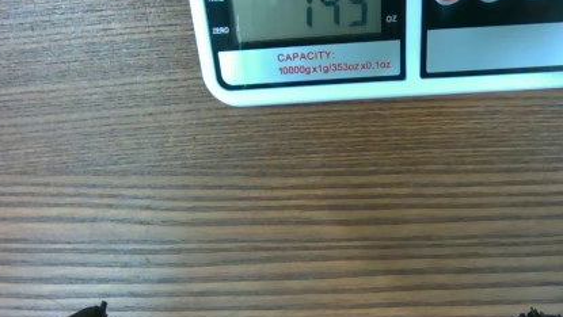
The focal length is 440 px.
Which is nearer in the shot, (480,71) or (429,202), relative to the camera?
(480,71)

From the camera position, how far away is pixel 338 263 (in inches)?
7.78

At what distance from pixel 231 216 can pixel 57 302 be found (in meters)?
0.099

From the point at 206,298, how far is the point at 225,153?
0.237ft

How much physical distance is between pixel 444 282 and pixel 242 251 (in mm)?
94

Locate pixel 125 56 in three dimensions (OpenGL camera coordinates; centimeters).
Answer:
(-6.1, 4.0, -18.4)

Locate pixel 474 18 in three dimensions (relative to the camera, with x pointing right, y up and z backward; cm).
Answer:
(6.6, 4.8, -14.7)

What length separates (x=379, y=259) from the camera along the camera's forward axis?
7.66 inches

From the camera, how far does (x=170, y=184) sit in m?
0.197

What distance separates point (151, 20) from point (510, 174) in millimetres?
159

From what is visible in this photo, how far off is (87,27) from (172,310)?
0.428 ft

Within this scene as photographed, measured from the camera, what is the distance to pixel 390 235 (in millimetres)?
191

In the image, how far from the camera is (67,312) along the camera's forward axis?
22.1cm

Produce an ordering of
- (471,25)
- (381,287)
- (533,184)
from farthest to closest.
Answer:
(381,287) → (533,184) → (471,25)

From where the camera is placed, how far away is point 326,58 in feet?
0.517

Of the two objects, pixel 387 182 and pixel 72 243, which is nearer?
pixel 387 182

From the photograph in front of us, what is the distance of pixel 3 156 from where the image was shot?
202 millimetres

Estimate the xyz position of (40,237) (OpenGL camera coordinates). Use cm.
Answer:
(-11.0, -3.7, -21.2)

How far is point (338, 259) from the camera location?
19.7cm

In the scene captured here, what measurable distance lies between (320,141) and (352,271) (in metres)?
0.063

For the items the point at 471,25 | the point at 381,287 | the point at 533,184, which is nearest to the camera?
the point at 471,25

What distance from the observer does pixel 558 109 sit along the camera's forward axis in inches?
6.61

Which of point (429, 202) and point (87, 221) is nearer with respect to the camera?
point (429, 202)
